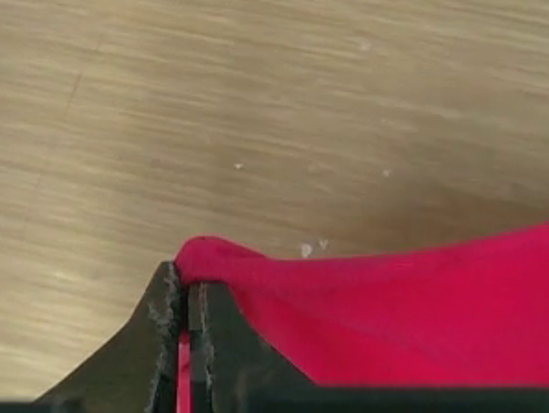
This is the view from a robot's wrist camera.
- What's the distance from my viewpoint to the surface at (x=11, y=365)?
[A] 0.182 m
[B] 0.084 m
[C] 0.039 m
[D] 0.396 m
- D
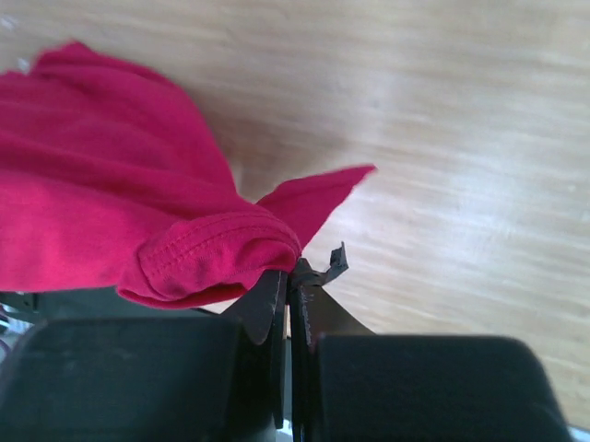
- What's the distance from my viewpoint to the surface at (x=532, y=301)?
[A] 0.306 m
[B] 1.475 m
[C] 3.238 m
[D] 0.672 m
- A
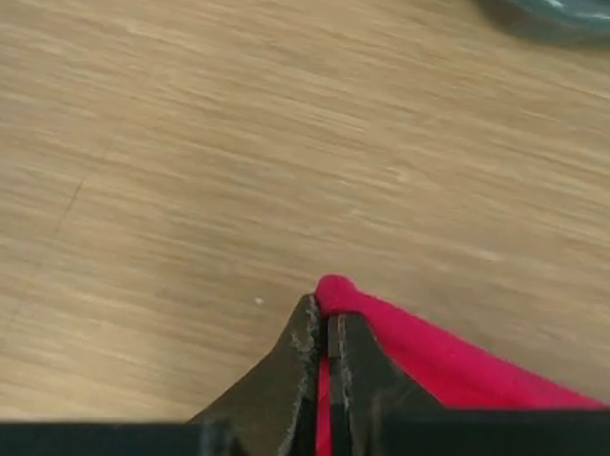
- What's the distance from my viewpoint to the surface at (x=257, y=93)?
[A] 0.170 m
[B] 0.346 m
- B
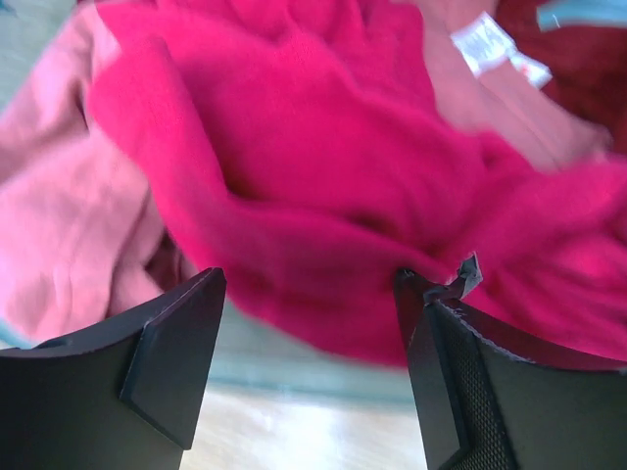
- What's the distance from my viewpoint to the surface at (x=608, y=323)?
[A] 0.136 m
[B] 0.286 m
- A
